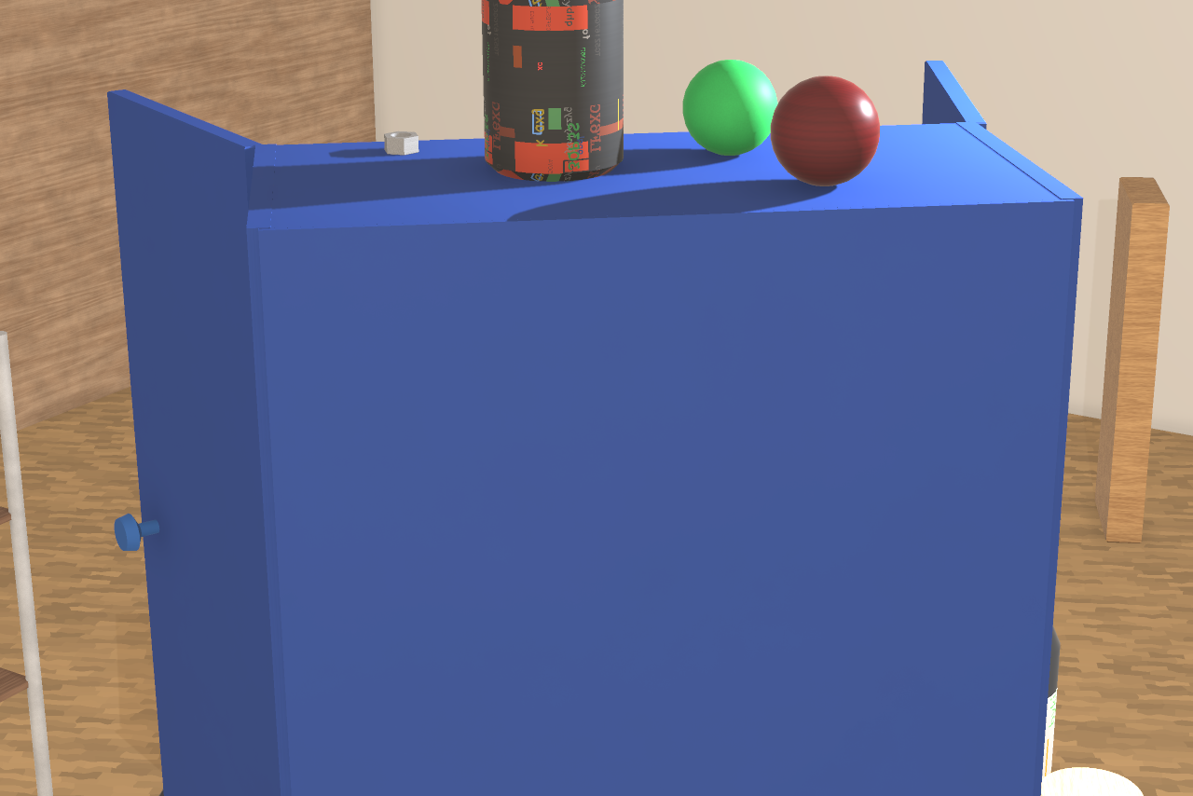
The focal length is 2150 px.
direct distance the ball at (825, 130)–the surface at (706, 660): 0.3 m
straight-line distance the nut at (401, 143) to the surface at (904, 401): 0.3 m
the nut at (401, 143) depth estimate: 1.3 m
